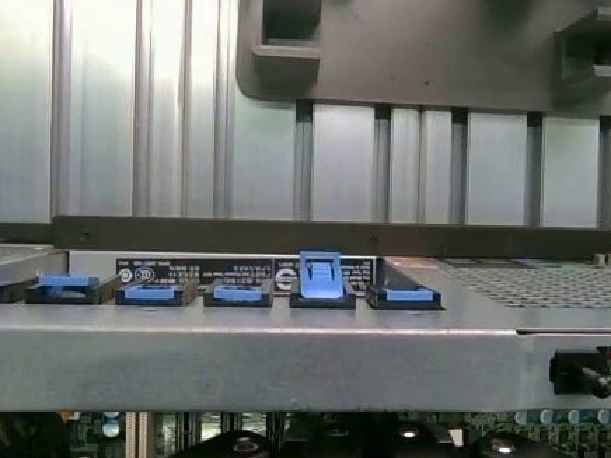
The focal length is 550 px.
> How distant is the point at (x=136, y=121) from the point at (x=604, y=423)? Answer in inches.
10.6
> Of the point at (x=604, y=140) and the point at (x=198, y=406), which is a longer way from the camera?
point at (x=604, y=140)
> Find the distance between the point at (x=198, y=406) and the point at (x=229, y=243). Answer in inches.
6.2
> Which one is more distant from the lens: the point at (x=604, y=423) or the point at (x=240, y=381)?
point at (x=604, y=423)
> Next: the point at (x=136, y=121) or the point at (x=443, y=451), which is closer to the camera?
point at (x=443, y=451)
> How far is the point at (x=229, y=243) from where the picture was taken? Answer in inches.
10.4
